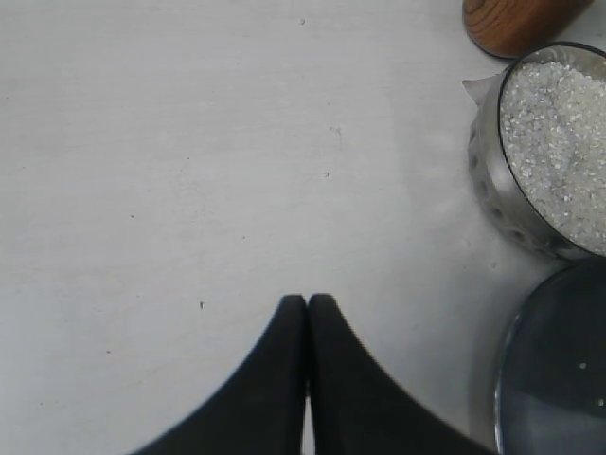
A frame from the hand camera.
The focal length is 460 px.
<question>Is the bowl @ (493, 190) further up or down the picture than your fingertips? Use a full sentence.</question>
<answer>In the picture, the bowl @ (493, 190) appears further up.</answer>
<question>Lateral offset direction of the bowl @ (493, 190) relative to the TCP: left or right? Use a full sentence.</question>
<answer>In the photo, the bowl @ (493, 190) is found to the right of the gripper.</answer>
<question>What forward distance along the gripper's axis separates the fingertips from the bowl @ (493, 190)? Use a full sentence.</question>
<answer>Along the tool axis, the bowl @ (493, 190) sits beyond the tool tip by 6.3 inches.</answer>
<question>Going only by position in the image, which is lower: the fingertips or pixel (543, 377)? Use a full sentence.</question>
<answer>Pixel (543, 377) is lower in the image.</answer>
